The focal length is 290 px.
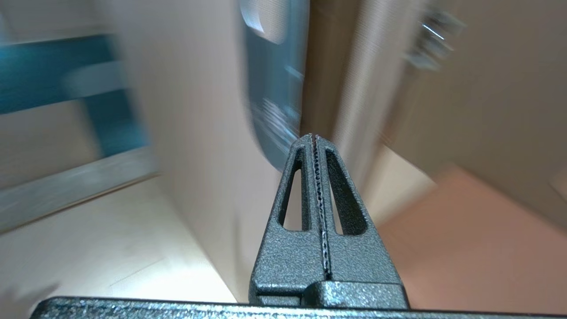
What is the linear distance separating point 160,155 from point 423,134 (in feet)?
2.95

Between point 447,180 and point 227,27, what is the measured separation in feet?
2.17

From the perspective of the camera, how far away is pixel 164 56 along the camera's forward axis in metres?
0.57

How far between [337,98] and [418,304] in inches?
18.27

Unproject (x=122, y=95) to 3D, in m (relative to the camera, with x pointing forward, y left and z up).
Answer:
(1.875, 1.045, 0.421)

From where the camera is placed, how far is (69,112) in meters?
1.74

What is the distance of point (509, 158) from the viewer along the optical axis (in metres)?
0.69

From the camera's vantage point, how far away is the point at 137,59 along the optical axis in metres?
0.77

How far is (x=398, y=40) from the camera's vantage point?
0.21 metres

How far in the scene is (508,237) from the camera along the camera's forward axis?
24.19 inches

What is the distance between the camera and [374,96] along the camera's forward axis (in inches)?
9.16

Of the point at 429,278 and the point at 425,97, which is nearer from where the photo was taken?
the point at 429,278

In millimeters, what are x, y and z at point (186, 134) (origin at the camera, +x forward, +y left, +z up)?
(665, 220, 60)

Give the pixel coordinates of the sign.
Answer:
(274, 88)

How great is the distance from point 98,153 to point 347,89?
1616 mm

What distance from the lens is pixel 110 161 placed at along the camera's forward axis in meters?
1.45

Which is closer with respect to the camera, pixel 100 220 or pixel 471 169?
pixel 471 169

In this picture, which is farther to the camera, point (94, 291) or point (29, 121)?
point (29, 121)
